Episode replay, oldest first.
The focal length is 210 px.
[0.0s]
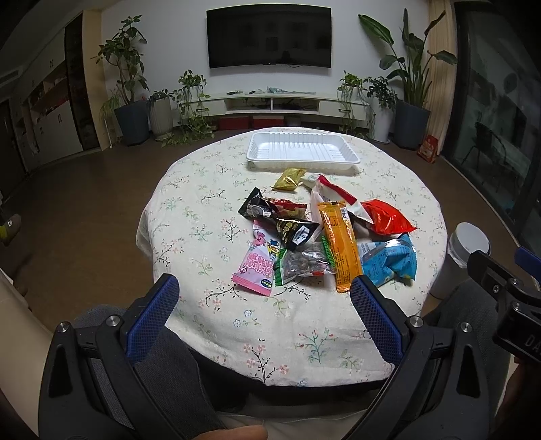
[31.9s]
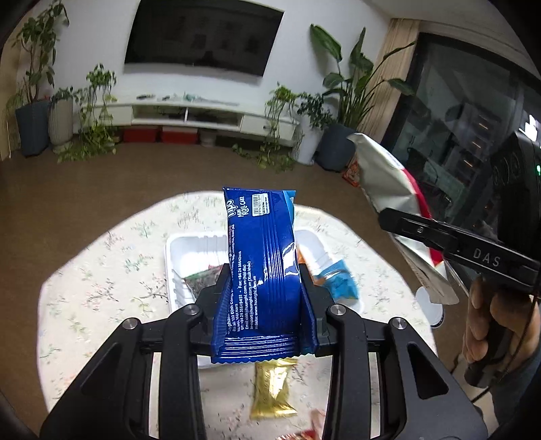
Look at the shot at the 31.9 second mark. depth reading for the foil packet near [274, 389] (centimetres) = 22.9
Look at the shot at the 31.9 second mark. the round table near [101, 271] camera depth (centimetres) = 29.1
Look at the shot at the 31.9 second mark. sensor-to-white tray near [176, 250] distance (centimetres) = 36.5
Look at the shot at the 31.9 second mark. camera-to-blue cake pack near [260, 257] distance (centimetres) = 10.7
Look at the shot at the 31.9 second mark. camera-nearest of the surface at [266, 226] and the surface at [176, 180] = surface at [266, 226]
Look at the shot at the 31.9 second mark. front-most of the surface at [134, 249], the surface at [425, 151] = surface at [134, 249]
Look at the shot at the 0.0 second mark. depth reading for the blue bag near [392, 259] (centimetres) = 27.2
